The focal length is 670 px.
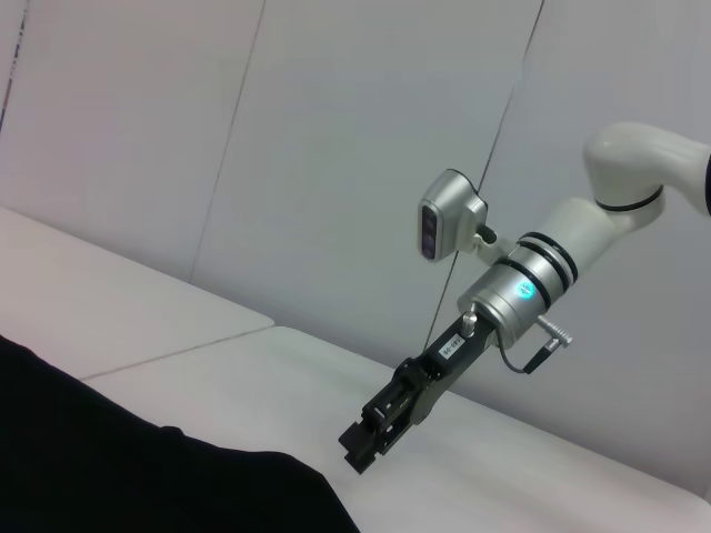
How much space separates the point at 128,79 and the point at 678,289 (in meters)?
0.781

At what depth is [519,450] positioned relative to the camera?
72.9cm

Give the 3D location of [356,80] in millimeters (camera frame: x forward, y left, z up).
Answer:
(893, -11, 250)

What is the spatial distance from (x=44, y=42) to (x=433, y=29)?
1.874ft

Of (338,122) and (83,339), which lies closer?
(83,339)

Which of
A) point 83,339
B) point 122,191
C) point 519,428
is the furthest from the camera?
point 122,191

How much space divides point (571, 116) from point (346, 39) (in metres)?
0.304

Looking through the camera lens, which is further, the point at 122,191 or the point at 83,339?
the point at 122,191

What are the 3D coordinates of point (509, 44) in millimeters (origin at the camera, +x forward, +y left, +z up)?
(840, -198, 278)

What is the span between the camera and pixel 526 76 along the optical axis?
837 millimetres

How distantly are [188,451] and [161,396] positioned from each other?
0.118 meters

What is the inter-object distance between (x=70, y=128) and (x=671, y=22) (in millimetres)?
816

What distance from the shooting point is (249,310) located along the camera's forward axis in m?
0.938

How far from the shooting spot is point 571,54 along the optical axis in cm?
82.2

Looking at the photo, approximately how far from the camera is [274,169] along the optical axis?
93.3 cm

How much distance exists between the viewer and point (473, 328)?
52.3 cm

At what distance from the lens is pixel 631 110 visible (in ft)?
2.652

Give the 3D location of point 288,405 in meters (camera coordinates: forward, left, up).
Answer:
(0.651, 0.057, -0.131)

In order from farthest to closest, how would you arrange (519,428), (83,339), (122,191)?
(122,191)
(519,428)
(83,339)

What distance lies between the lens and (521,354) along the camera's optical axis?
0.850 meters

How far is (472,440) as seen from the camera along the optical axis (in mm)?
716

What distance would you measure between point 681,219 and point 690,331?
13.2 centimetres

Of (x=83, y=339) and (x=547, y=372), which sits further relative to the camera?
(x=547, y=372)
